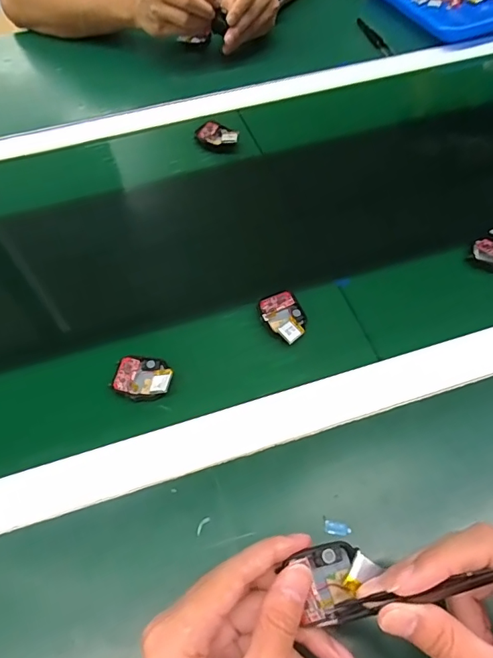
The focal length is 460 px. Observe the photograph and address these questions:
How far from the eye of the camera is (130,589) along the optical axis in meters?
0.311

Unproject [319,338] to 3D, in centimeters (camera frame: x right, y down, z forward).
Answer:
(6.6, 0.8, 41.9)

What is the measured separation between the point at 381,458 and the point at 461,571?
0.140 m

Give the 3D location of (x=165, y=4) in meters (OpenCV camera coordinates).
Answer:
(-0.104, -0.418, 0.595)

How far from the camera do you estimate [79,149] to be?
0.574 metres

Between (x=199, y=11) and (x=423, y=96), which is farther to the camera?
(x=423, y=96)

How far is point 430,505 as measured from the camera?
1.106 ft

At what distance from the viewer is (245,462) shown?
35.4cm

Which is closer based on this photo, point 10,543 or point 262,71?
point 10,543

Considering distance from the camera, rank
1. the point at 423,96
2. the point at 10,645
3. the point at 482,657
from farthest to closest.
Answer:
the point at 423,96, the point at 10,645, the point at 482,657

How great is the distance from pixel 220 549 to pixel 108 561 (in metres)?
0.077

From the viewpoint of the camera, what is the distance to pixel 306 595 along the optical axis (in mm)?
243

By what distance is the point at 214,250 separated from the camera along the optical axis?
535mm

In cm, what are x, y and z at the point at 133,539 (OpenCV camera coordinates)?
(-7.9, 14.8, 32.5)

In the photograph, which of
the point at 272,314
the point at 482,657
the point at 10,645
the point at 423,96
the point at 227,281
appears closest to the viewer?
the point at 482,657

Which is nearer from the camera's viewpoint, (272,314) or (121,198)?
(272,314)

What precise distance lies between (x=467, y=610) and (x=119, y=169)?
20.98 inches

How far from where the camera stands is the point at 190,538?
327 mm

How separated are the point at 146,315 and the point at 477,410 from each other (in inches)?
13.50

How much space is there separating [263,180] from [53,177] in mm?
252

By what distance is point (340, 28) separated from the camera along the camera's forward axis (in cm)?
70.9

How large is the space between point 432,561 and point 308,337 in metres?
0.227

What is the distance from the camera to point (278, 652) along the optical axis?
8.79 inches
